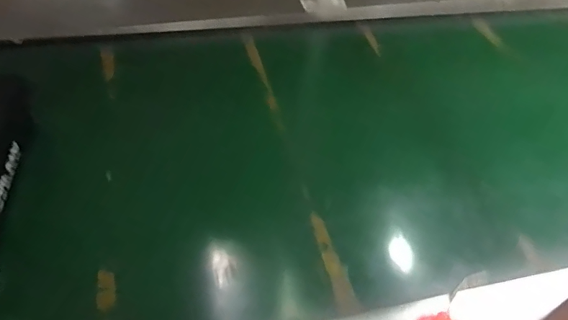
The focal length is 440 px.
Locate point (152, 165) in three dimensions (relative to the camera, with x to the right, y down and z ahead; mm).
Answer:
(-256, 10, 846)

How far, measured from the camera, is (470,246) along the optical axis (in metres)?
0.695

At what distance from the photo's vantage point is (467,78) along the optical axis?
104.5cm

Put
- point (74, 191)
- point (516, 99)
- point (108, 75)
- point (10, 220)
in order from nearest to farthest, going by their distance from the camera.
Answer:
point (10, 220) → point (74, 191) → point (108, 75) → point (516, 99)

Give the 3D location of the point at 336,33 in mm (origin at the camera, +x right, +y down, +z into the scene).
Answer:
(129, -315, 1101)

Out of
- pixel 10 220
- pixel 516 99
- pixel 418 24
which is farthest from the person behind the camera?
pixel 418 24

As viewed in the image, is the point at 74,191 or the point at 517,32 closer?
the point at 74,191

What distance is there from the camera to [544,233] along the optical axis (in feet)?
2.257

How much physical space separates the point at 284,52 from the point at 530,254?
0.650 m

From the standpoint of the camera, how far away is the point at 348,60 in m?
1.065

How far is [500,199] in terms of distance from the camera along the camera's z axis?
0.766 meters

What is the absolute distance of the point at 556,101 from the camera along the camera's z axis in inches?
40.03

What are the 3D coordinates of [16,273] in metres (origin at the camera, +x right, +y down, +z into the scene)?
(-0.397, 0.168, 0.636)

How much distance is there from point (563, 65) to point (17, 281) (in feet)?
3.883

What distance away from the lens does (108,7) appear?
1026mm

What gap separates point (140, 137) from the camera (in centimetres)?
85.0

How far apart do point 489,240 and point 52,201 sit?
0.700m

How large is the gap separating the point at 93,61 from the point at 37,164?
29.5 centimetres

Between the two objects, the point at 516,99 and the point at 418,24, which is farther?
the point at 418,24

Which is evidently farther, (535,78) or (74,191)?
(535,78)

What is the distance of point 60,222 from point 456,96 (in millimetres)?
869

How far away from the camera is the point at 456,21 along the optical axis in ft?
3.709

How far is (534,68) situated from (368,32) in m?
0.386
